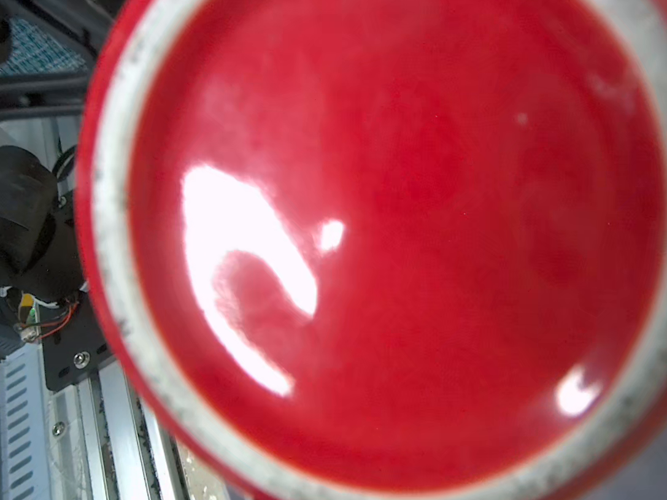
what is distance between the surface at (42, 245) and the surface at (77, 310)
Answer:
0.069 meters.
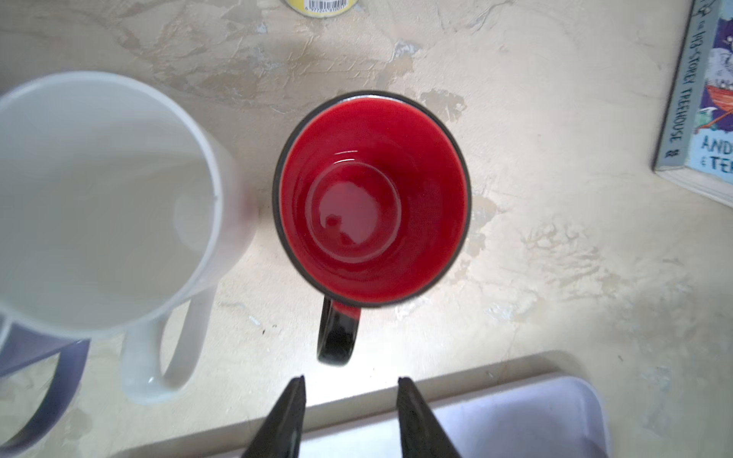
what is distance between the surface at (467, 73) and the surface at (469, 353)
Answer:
0.213 meters.
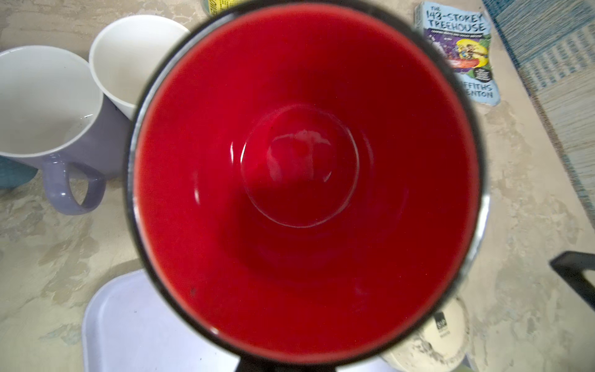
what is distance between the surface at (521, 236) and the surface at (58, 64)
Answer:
0.619 meters.
